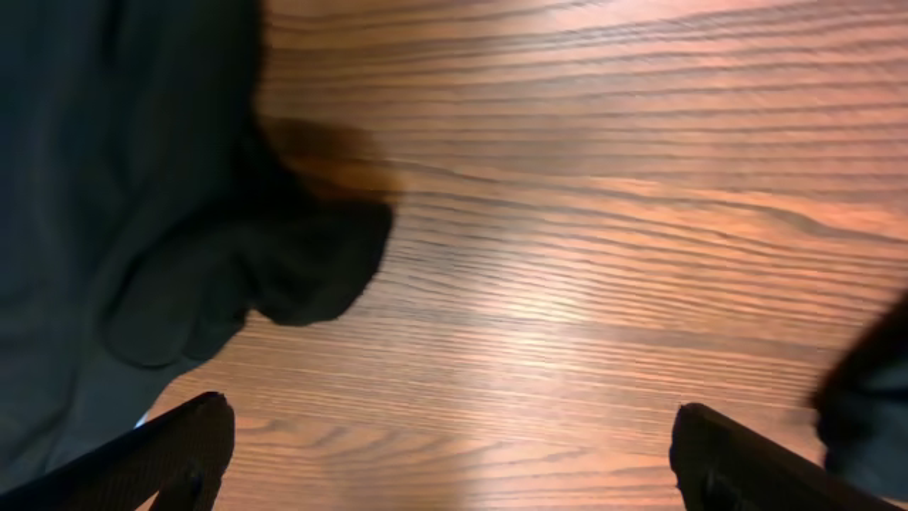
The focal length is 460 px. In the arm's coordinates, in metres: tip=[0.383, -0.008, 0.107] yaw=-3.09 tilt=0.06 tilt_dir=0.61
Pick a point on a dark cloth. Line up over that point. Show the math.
Dark cloth: at (168, 234)
Going straight down, the gripper lands at: (468, 206)
Gap right in the image ≈ -0.114 m
Gap up in the image ≈ -0.001 m
Image right, in the arm's axes = (cos(yaw), sin(yaw)) = (cos(-3.09), sin(-3.09)) = (-0.999, -0.052)
Image up, in the arm's axes = (-sin(yaw), cos(yaw)) = (0.052, -0.999)
Move = gap right × image right + gap up × image up = -0.114 × (-0.999, -0.052) + (-0.001) × (0.052, -0.999) = (0.114, 0.007) m
Goal = tip + move = (0.383, -0.008) + (0.114, 0.007) = (0.497, -0.001) m
Length of the move = √(0.114² + 0.007²) = 0.114 m
Lined up to begin with (within 0.02 m)? 0.114 ≥ 0.02, so no
